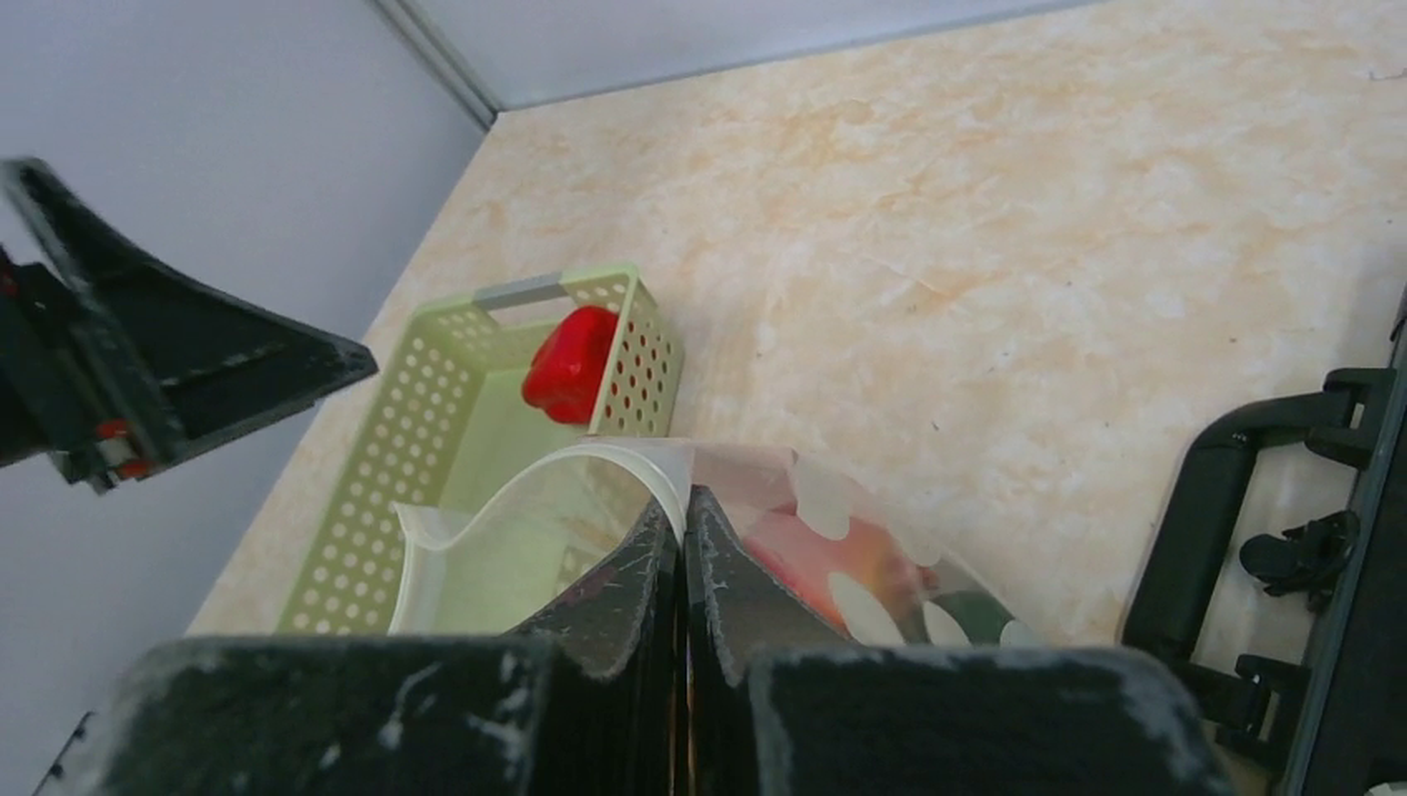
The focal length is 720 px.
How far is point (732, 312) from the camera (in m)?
0.506
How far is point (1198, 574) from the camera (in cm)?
28.6
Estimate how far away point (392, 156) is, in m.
0.789
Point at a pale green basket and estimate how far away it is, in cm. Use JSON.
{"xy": [452, 435], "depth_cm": 55.7}
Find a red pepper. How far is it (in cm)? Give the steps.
Pixel: (569, 360)
Opposite edges: (551, 418), (586, 307)
Size in pixels = √((586 − 551)² + (418 − 307)²) = 116 px
Real size ≈ 7.8 cm
Distance from the camera = focal length × real size ÷ size in pixels = 720 × 7.8 ÷ 116 = 48.4 cm
